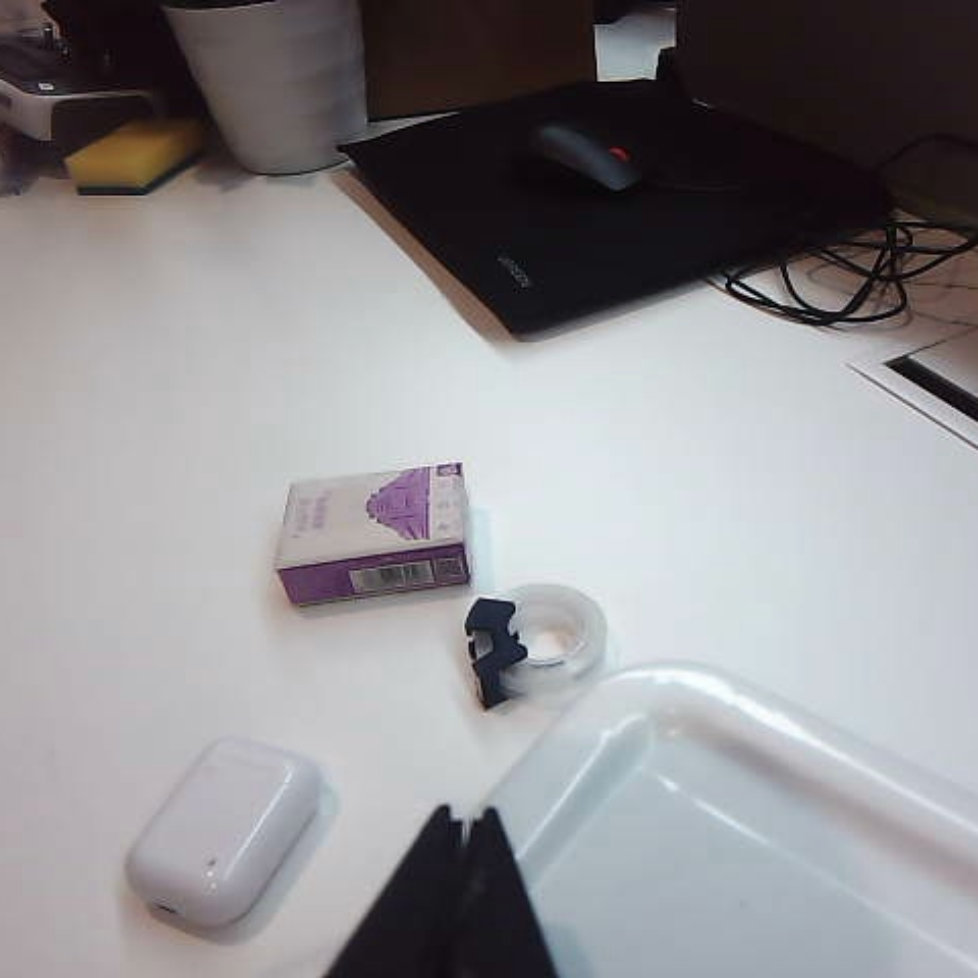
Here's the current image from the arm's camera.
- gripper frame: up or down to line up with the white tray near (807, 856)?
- Down
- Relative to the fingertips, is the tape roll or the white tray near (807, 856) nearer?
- The white tray
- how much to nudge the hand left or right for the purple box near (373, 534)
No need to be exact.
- Left: 7 cm
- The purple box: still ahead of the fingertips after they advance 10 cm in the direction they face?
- Yes
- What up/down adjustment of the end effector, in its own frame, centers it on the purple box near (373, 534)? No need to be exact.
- Down: 12 cm
